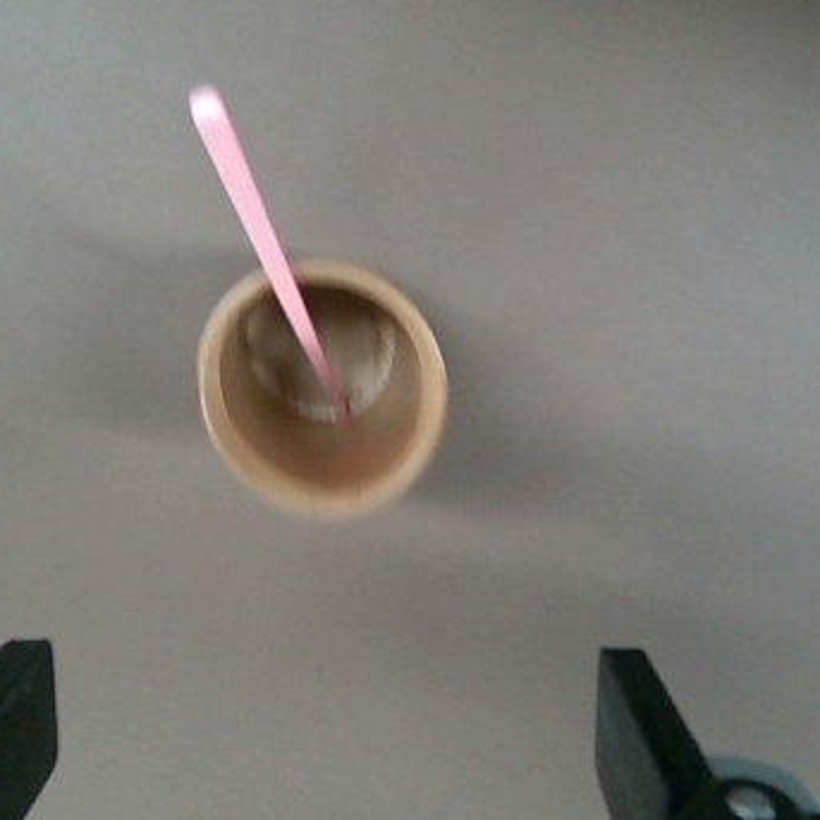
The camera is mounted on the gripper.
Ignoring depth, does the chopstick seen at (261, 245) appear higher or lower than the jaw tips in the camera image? Higher
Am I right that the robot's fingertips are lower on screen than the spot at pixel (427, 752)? No
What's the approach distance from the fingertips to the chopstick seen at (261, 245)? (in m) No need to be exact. Roughly 0.12 meters
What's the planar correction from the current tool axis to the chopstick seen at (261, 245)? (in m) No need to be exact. Left: 0.03 meters, then up: 0.07 meters
